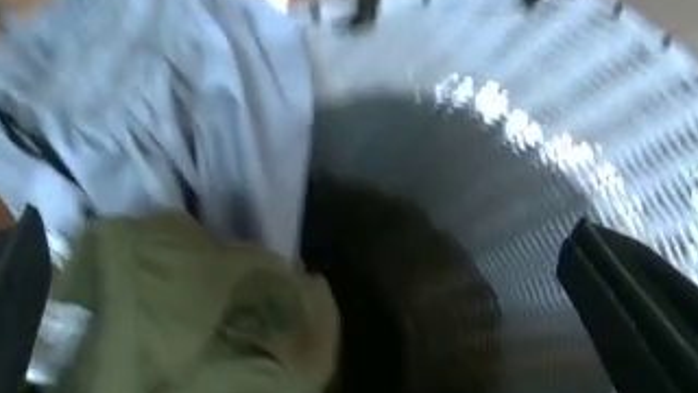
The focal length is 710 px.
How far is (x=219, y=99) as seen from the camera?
0.324m

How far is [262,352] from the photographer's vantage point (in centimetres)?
29.1

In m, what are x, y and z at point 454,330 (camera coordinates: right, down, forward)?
(0.112, 0.143, 0.757)

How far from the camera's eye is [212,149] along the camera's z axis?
0.341 m

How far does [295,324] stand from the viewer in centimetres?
30.2

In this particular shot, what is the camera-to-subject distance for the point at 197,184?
13.68 inches

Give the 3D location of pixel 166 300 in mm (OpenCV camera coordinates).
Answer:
(-68, 39, 261)

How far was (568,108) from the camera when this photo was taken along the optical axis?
593 millimetres

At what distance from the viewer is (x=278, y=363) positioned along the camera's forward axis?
0.292m

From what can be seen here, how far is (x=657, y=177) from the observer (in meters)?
0.593

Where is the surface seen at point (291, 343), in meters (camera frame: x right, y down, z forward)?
(-0.024, 0.063, 0.300)

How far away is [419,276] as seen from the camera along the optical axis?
2.543ft
